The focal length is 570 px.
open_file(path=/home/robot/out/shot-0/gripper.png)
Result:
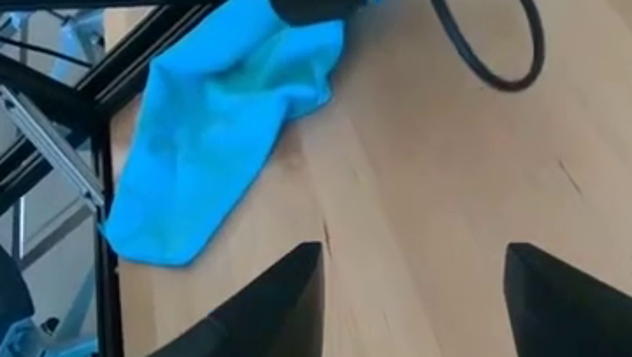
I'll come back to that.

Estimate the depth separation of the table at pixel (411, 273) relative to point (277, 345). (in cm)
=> 29.3 centimeters more distance.
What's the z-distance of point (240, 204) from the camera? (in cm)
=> Its depth is about 48.7 centimeters.
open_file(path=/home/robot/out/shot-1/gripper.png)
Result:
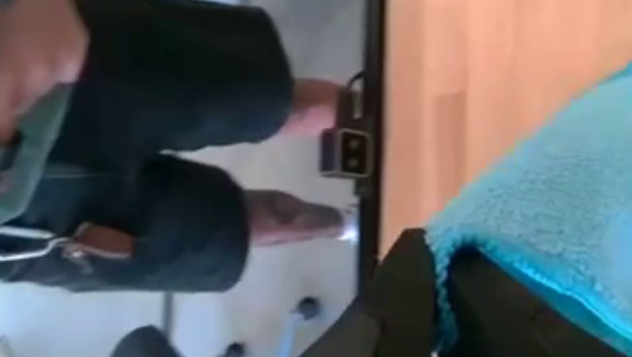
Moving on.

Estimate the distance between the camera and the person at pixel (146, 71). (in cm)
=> It's 77.6 centimeters away.
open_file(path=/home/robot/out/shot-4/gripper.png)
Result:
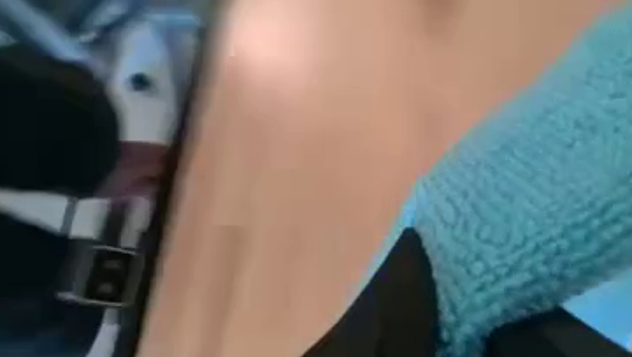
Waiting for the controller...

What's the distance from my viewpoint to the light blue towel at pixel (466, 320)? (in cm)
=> Approximately 7.5 centimeters.
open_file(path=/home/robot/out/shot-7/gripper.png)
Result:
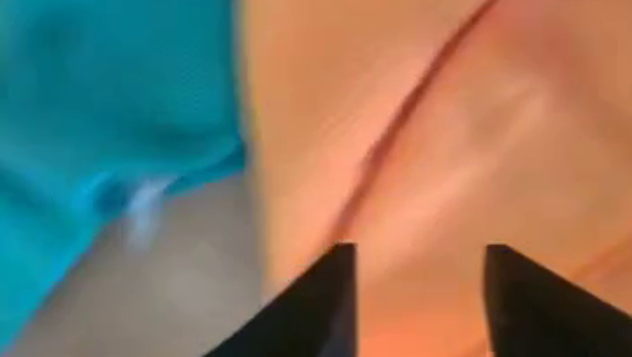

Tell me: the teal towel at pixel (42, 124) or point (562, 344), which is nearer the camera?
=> Should be point (562, 344).
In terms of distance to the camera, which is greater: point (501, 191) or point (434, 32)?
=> My answer is point (501, 191).
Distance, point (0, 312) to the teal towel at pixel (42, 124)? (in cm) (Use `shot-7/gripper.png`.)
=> My estimate is 9.9 centimeters.
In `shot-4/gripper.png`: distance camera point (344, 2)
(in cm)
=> I'd say 42.9 centimeters.
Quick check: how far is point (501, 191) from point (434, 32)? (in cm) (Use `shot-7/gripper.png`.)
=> roughly 5.8 centimeters
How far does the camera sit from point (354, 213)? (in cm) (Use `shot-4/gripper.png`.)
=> About 37.2 centimeters.
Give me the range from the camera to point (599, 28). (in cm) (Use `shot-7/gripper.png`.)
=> 14.2 centimeters.
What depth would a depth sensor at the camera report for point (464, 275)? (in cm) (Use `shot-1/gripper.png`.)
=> It's roughly 8.7 centimeters from the lens.
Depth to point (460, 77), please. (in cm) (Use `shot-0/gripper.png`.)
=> Its depth is about 38.7 centimeters.
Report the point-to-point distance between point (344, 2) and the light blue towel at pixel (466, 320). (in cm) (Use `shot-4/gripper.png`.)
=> About 38.6 centimeters apart.
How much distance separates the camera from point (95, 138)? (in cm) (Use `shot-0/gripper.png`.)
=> I'd estimate 66.4 centimeters.
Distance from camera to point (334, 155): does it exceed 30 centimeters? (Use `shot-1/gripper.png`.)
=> yes
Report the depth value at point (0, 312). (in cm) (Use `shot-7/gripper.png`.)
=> Roughly 24.5 centimeters.
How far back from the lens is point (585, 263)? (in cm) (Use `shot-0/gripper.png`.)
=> Approximately 29.5 centimeters.
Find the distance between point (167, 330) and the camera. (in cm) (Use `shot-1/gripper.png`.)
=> The depth is 215.3 centimeters.
